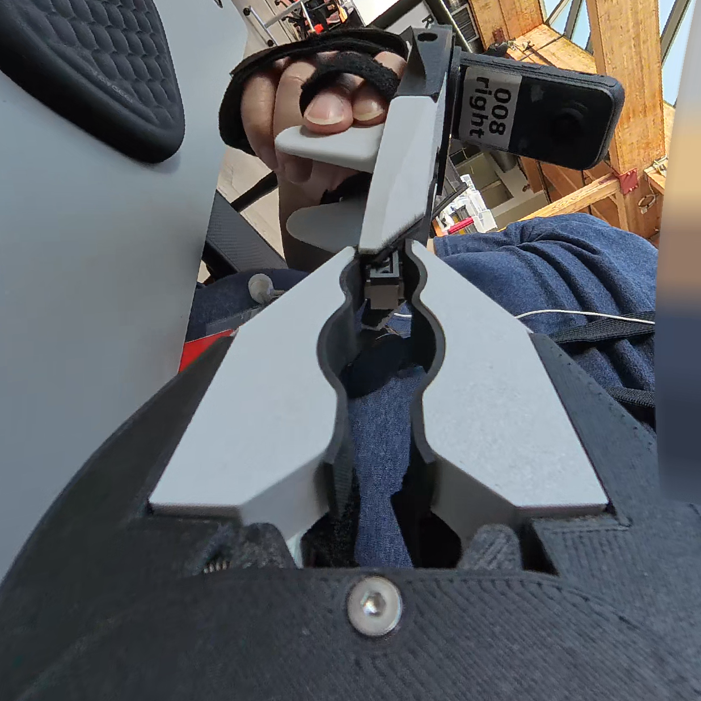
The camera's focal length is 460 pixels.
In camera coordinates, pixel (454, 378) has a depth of 0.085 meters.
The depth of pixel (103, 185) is 0.223 meters.
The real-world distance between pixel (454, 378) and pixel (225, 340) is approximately 0.047 meters.
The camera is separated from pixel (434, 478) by 0.073 meters.
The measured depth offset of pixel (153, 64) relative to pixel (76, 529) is 0.204 meters.
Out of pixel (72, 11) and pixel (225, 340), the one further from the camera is pixel (72, 11).
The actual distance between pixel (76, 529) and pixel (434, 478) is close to 0.050 meters.
